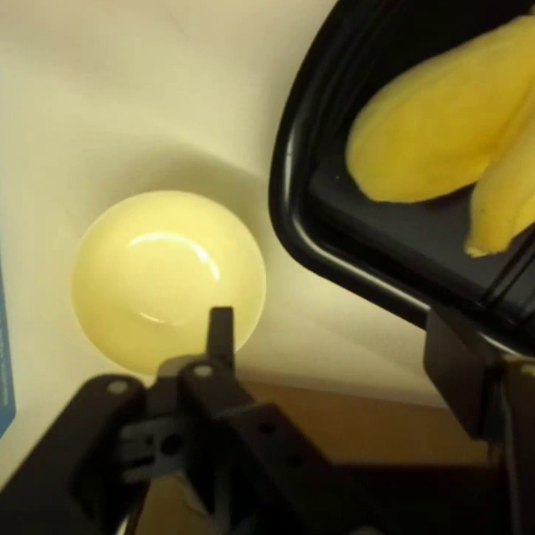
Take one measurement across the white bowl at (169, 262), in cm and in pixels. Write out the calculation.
Actual size ≈ 8.7 cm
Edges: (73, 307), (258, 249)
Apparent size = √((258 - 73)² + (307 - 249)²) = 194 px
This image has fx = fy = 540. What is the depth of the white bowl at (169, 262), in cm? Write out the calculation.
Depth = focal length · actual size / apparent size = 540 · 8.7 / 194 = 24.2 cm
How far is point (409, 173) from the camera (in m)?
0.189
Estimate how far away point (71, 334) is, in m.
0.289
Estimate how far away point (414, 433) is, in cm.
27.3
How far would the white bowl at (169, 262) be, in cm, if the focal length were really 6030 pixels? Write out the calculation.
Depth = focal length · actual size / apparent size = 6030 · 8.7 / 194 = 270.4 cm
